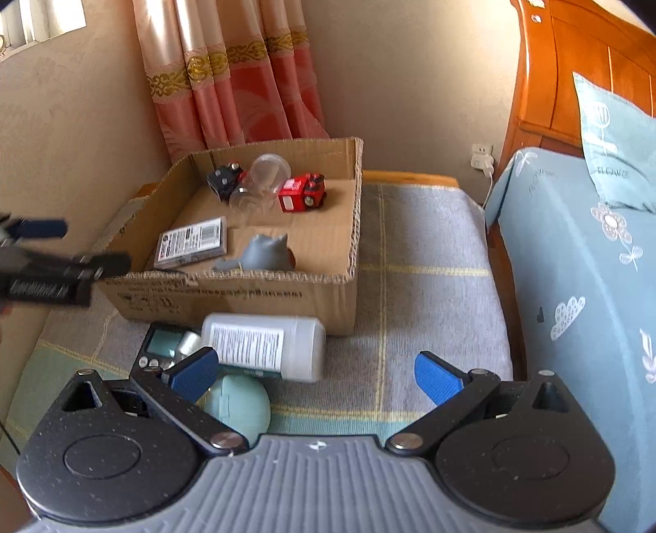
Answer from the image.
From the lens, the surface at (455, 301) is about 275 mm away.
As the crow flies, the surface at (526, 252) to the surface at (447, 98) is 587 mm.
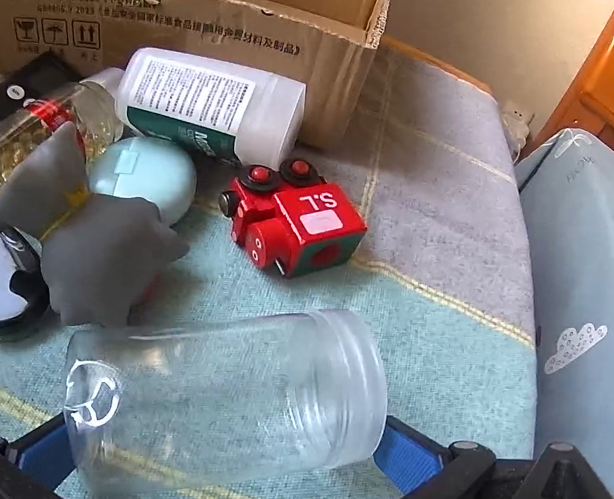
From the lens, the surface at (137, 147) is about 198 mm away.
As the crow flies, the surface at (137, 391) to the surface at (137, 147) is 134 mm.
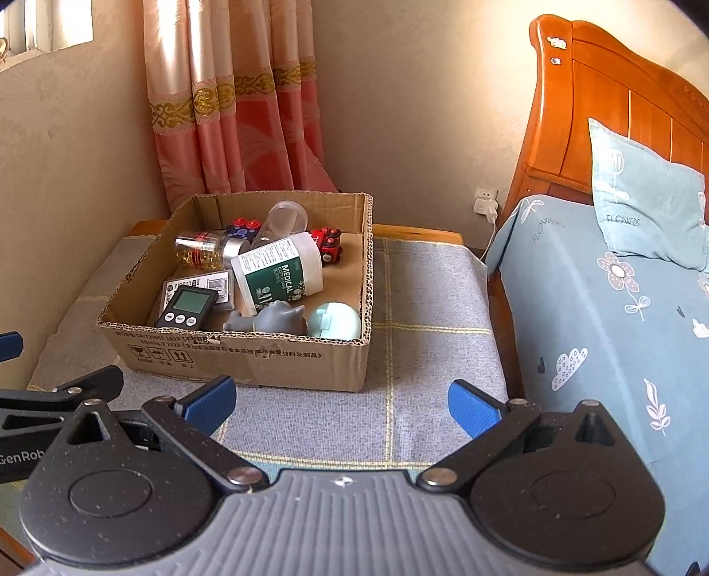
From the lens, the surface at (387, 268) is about 419 mm away.
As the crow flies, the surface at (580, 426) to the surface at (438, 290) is 335 mm.
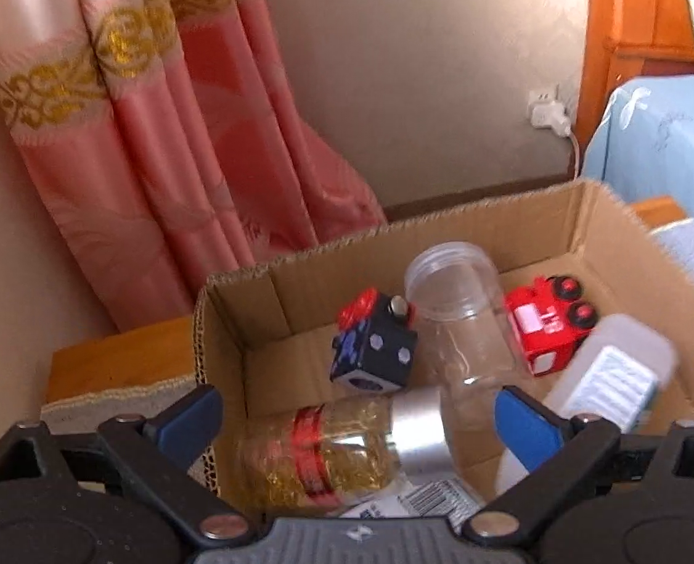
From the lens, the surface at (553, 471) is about 72 mm away.
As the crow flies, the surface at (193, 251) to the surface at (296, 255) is 188 mm.
